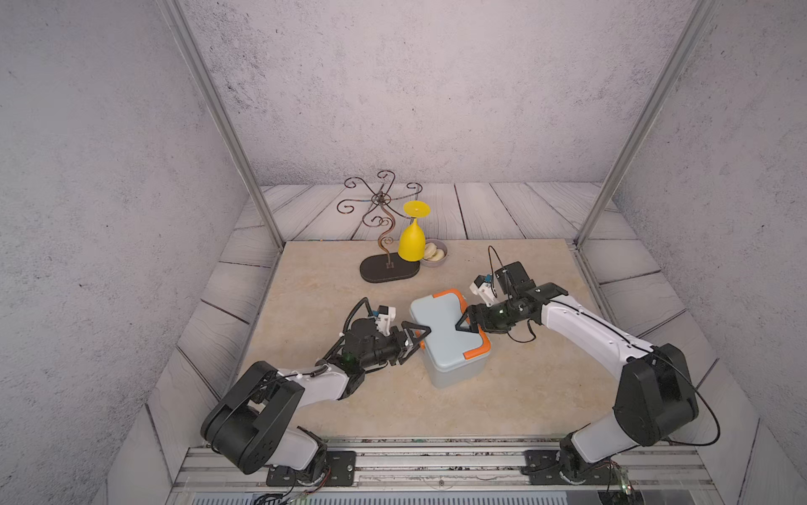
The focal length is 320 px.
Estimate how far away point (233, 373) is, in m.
0.954
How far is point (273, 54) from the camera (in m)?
0.792
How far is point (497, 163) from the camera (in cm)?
102.6
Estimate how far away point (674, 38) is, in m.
0.767
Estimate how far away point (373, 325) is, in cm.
70.6
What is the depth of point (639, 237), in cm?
95.4
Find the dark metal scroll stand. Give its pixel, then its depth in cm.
(388, 267), 113.4 cm
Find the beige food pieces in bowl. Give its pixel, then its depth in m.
(432, 253), 1.115 m
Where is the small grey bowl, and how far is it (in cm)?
(440, 245), 114.1 cm
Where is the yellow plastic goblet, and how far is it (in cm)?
(410, 245), 92.9 cm
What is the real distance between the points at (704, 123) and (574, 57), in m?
0.337
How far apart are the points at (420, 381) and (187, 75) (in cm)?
98.1
